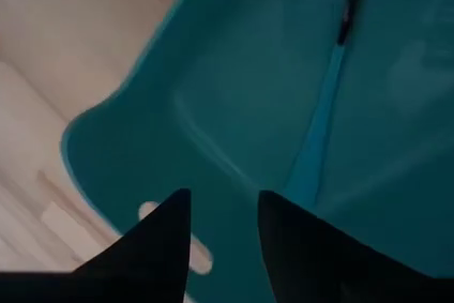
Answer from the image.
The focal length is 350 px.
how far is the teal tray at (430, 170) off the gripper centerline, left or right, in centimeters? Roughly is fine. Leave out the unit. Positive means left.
-10
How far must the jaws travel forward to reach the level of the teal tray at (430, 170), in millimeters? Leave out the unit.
54
